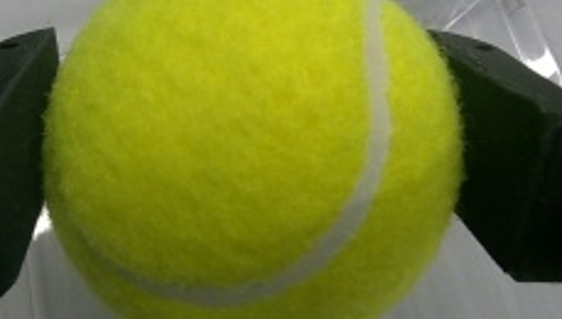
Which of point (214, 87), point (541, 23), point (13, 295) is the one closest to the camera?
point (214, 87)

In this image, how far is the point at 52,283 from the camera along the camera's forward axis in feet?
0.421

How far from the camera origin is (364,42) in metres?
0.078

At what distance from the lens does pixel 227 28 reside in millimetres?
75

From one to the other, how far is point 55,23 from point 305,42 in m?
0.108

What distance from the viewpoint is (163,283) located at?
3.05 inches

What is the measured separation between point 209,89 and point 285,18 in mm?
15

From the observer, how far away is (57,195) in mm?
86

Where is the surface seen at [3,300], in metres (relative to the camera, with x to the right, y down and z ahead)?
(-0.069, 0.036, 0.128)

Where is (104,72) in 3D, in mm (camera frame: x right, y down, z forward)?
(-27, -13, 79)

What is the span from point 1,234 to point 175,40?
0.040 m

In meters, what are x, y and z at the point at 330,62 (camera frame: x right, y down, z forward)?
(0.007, -0.013, 0.074)

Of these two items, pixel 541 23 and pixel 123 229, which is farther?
pixel 541 23

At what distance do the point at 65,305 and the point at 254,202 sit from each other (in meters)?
0.080

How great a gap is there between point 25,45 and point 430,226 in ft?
0.249

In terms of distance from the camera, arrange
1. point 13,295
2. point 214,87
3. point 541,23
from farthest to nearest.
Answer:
point 541,23 → point 13,295 → point 214,87

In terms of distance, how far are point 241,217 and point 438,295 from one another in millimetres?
78

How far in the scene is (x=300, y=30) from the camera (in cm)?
7.5

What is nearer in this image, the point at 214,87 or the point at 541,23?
the point at 214,87

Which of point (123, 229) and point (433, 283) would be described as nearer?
point (123, 229)

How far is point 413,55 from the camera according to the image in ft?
0.273

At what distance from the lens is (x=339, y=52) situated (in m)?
0.076

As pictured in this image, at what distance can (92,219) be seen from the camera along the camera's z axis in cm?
7.8
